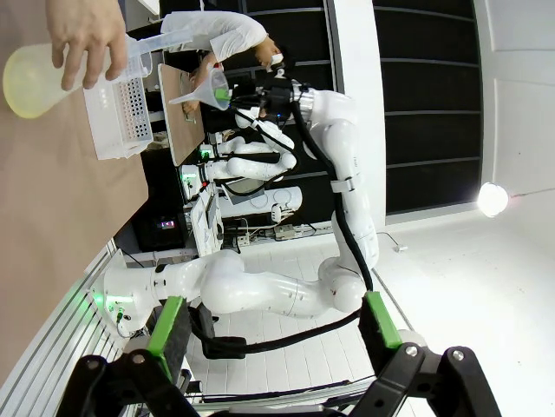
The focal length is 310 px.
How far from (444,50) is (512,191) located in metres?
2.71

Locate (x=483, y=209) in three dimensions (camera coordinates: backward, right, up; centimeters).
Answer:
(-270.1, 209.2, 4.4)

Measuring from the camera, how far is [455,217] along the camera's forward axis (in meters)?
5.23

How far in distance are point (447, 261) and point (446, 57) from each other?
3.40m

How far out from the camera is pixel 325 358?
2.87 m

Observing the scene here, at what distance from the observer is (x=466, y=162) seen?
5121 mm

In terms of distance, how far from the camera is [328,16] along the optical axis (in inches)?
162.10

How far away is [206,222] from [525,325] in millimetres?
3676

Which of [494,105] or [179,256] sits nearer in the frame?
[179,256]

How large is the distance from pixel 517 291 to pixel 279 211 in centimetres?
335.5

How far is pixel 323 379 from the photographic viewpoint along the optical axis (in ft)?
8.64

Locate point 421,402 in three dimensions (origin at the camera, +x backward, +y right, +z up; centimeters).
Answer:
(-215.6, 125.0, -161.7)

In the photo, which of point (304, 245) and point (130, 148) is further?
point (304, 245)

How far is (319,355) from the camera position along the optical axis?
2.90 meters

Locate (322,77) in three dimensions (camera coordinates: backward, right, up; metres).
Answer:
(-4.535, 0.708, 2.113)

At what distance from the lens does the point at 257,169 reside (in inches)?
74.07

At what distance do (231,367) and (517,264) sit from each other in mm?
4184

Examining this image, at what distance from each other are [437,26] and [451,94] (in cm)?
122.0

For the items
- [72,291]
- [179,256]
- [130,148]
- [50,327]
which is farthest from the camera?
[179,256]

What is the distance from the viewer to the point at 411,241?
185.61 inches

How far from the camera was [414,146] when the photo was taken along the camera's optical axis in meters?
4.92

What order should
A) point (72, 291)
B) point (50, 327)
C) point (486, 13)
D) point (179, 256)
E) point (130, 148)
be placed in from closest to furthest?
point (50, 327) < point (72, 291) < point (130, 148) < point (179, 256) < point (486, 13)

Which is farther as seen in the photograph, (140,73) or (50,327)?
(140,73)
